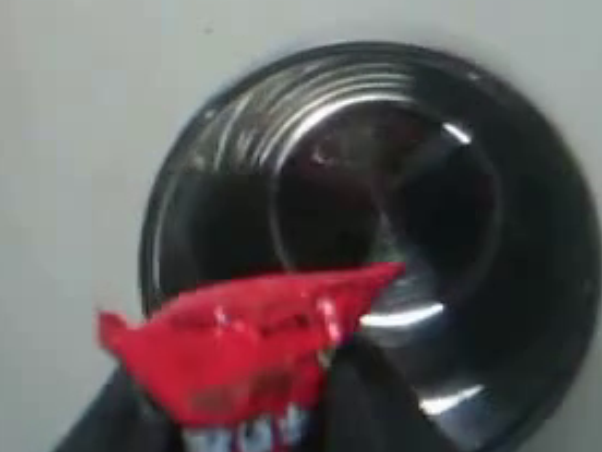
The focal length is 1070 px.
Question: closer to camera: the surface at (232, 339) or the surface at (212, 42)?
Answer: The surface at (232, 339).

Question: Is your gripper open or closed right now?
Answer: It is closed around a red packet.

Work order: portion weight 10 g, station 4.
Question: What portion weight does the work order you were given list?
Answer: 10 g

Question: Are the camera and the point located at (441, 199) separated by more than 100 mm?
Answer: Yes.

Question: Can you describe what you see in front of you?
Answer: A red packet with some white lettering is held at the bottom of the view, between dark gripper fingers. Behind it is a round, shiny metal dish resting on a plain pale surface. The picture is rather blurry, and bright reflections show on the metal.

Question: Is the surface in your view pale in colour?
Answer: Yes, the surface is a pale, greyish white.

